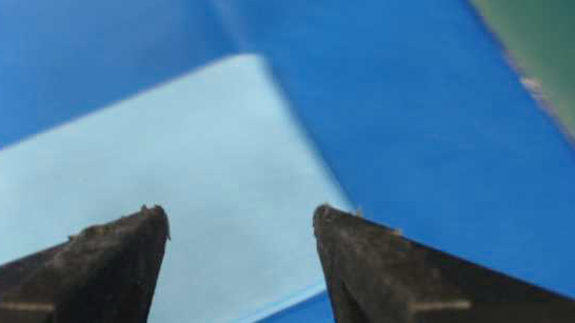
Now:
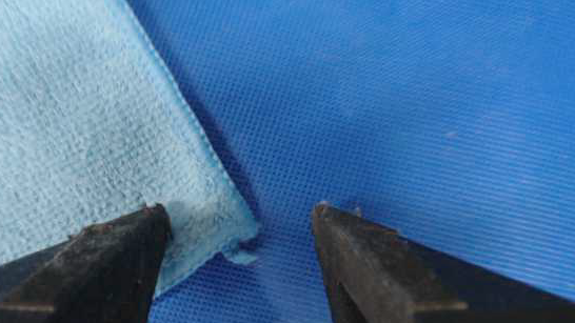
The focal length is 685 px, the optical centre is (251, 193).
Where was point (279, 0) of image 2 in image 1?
[387, 161]
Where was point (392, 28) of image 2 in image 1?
[443, 176]
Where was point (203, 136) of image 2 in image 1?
hidden
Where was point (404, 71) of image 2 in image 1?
[450, 195]
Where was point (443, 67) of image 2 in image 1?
[469, 195]
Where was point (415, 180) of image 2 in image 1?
[457, 244]
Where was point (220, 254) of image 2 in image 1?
hidden
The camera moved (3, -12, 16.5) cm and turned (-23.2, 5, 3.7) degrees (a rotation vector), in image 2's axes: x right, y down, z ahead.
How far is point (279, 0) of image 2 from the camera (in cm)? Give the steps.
Same point in image 1: (387, 161)
Lens distortion: small
Corrected for the turn = (387, 161) rotated by (23.2, -5, -3.7) degrees = (324, -145)
Shift in y = -145 - 0 = -145 px
Pixels from centre = -145 - 193 = -338 px
Depth = (focal length * move down - pixels from centre * move ahead) / shift = (685 * (-12) - (-338) * 16.5) / (-145) = (-8220 - (-5577)) / (-145) = -2643 / (-145) = 18.2 cm
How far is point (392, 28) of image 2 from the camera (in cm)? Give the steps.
Same point in image 1: (443, 176)
Lens distortion: small
Corrected for the turn = (443, 176) rotated by (23.2, -5, -3.7) degrees = (384, -129)
Shift in y = -129 - 28 = -157 px
Pixels from centre = -129 - 193 = -322 px
Depth = (focal length * move down - pixels from centre * move ahead) / shift = (685 * (-12) - (-322) * 16.5) / (-157) = (-8220 - (-5313)) / (-157) = -2907 / (-157) = 18.5 cm
